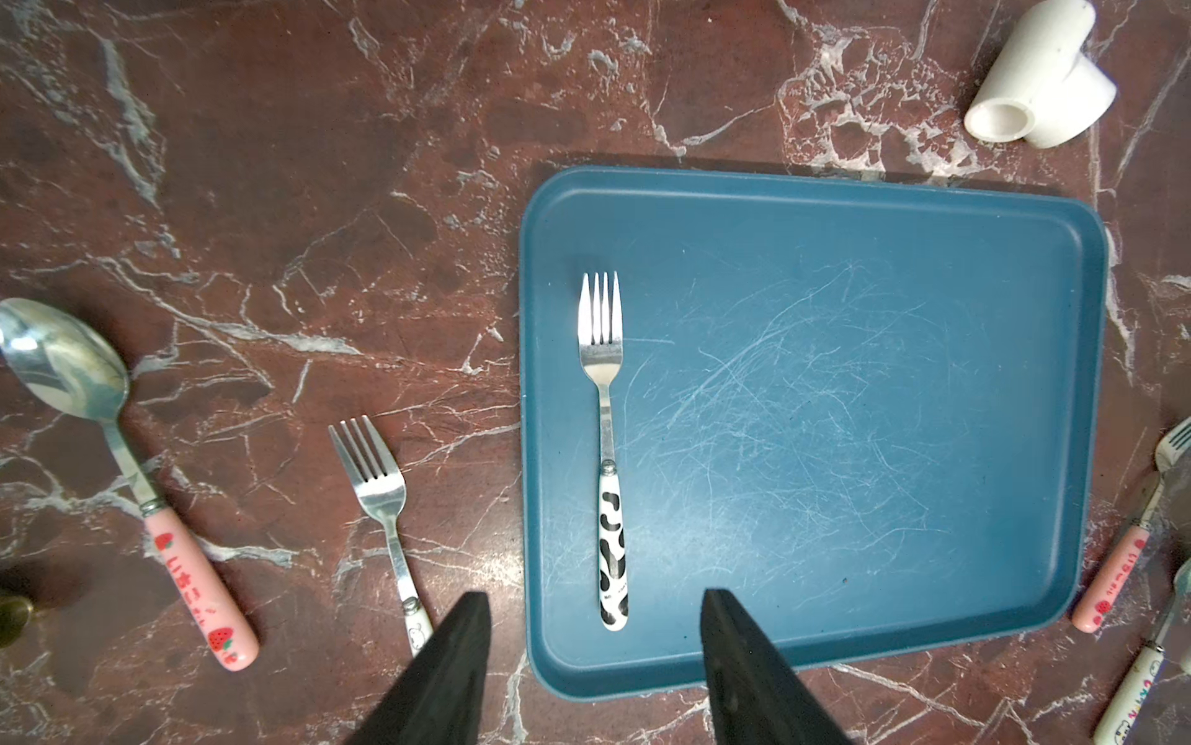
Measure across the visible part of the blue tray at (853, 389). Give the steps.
Physical size: about 27.4 cm
Opposite edges: (813, 179), (813, 665)
Apparent size = 665 - 179 = 486 px
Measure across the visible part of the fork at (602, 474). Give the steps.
Physical size: about 17.8 cm
Opposite edges: (599, 274), (606, 628)
Apparent size = sqrt((606 - 599)^2 + (628 - 274)^2) = 354 px
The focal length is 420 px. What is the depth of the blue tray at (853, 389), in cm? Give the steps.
Depth = focal length * physical size / apparent size = 420 * 27.4 / 486 = 23.7 cm
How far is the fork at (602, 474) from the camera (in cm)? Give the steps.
Depth = focal length * physical size / apparent size = 420 * 17.8 / 354 = 21.1 cm
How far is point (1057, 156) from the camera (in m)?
0.278
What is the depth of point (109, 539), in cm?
19.7
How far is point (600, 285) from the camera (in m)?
0.220
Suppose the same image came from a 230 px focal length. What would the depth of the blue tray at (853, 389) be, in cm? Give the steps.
Depth = focal length * physical size / apparent size = 230 * 27.4 / 486 = 13.0 cm
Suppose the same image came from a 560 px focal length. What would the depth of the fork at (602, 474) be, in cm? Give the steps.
Depth = focal length * physical size / apparent size = 560 * 17.8 / 354 = 28.2 cm
